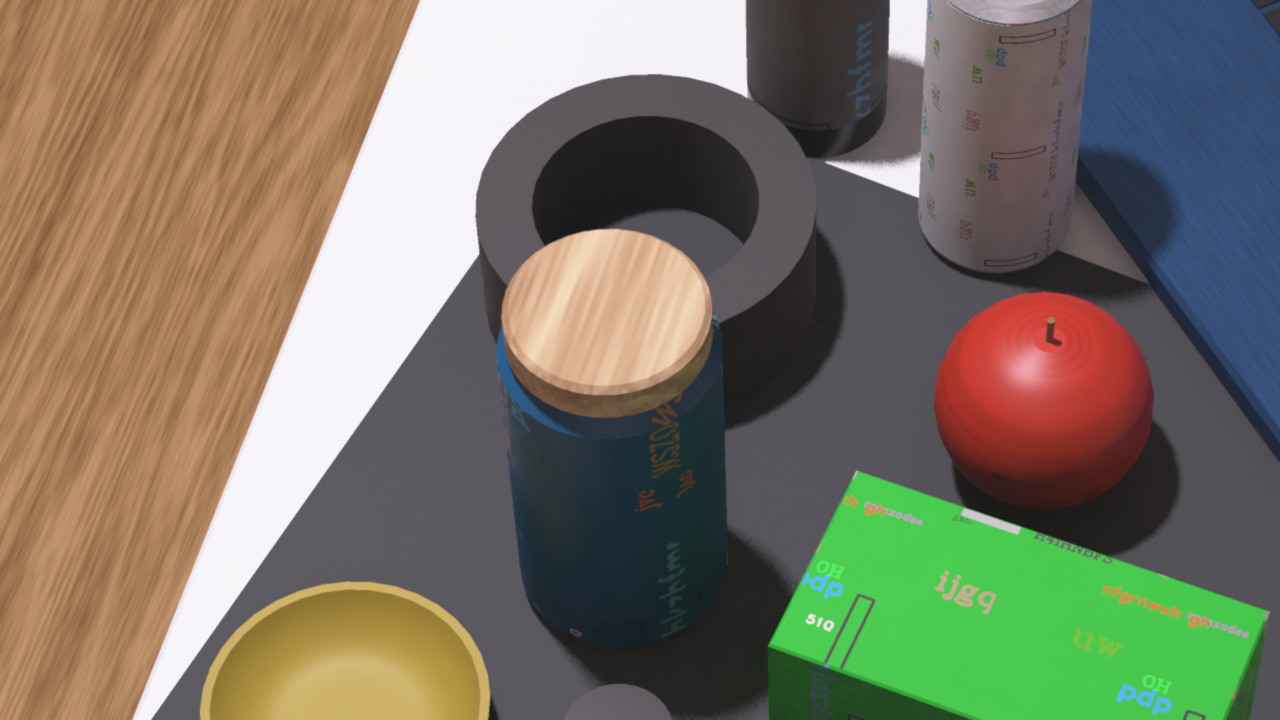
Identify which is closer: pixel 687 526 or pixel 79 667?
pixel 687 526

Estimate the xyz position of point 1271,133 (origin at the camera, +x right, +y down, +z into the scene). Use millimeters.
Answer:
(220, -79, 1242)

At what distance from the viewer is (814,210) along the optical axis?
1182 mm

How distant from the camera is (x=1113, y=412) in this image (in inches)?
44.13

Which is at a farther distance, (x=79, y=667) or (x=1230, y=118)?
(x=79, y=667)

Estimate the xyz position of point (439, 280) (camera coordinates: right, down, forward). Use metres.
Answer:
(-0.069, -0.028, 1.233)

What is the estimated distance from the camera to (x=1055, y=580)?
1.050 metres

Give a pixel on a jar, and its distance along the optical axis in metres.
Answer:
(615, 436), 1.041 metres

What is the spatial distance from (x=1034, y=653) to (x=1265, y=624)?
0.069 metres

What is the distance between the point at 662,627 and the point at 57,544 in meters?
0.985

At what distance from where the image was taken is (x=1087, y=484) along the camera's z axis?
113.1 cm

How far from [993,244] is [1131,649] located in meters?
0.213

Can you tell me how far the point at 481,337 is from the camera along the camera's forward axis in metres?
1.215

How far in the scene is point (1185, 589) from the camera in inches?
41.20

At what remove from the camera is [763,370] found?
1.191 meters

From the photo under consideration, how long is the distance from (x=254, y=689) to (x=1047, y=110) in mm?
316

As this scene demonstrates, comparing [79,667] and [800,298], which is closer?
[800,298]

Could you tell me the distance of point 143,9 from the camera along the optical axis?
7.552 ft
